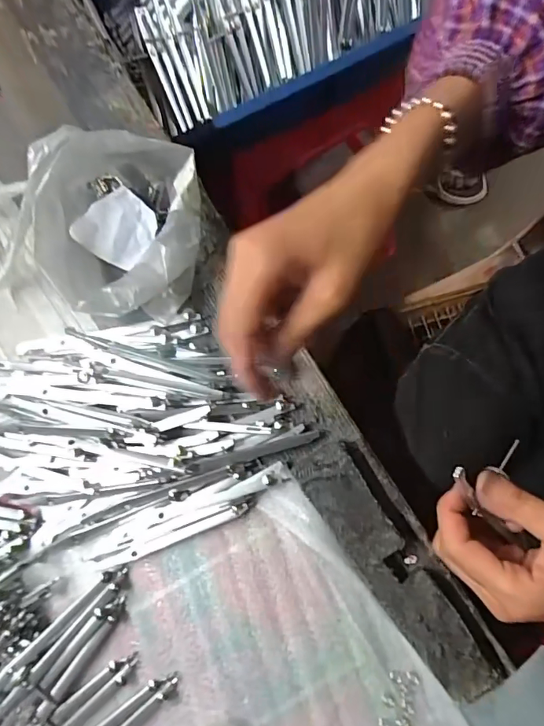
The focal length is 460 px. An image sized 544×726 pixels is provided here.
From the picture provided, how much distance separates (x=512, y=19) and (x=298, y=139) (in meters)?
0.331

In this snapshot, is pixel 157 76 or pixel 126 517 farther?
pixel 157 76

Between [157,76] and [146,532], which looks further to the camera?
[157,76]

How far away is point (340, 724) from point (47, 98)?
1.747ft

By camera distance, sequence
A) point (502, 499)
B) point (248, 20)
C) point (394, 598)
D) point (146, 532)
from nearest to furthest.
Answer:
point (502, 499) < point (394, 598) < point (146, 532) < point (248, 20)

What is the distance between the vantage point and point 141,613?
0.309 m

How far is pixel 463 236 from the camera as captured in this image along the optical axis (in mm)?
1007

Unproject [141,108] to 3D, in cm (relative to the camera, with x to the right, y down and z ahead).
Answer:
(-10.7, -20.5, 40.2)

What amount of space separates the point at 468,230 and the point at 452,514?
873 mm

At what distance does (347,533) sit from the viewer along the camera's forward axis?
298mm

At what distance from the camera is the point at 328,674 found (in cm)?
29.0

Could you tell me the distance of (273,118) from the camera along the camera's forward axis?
0.519 meters

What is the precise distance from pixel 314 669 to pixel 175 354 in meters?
0.238

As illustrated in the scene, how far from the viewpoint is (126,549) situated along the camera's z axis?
0.318 metres

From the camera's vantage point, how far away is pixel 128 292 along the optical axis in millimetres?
331

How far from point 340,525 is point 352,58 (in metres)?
0.453

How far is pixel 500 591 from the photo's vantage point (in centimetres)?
23.9

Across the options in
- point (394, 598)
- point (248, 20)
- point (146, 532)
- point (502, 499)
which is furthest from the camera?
point (248, 20)

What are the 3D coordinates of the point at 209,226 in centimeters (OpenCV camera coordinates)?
(-4.9, -10.4, 37.4)

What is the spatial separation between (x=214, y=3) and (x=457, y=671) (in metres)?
0.600

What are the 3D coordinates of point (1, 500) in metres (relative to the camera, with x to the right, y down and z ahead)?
(-0.199, 0.103, 0.335)

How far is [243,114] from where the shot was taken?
1.618 feet

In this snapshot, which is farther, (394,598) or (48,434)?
(48,434)
